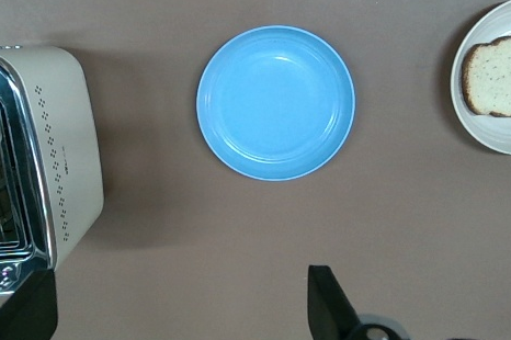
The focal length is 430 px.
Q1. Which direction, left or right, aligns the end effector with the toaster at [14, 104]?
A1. Hmm, left.

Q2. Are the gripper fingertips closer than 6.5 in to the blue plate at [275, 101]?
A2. No.

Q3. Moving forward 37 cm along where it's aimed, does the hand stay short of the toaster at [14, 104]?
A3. No.

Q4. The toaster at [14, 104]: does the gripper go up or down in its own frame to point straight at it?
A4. You'd move up.

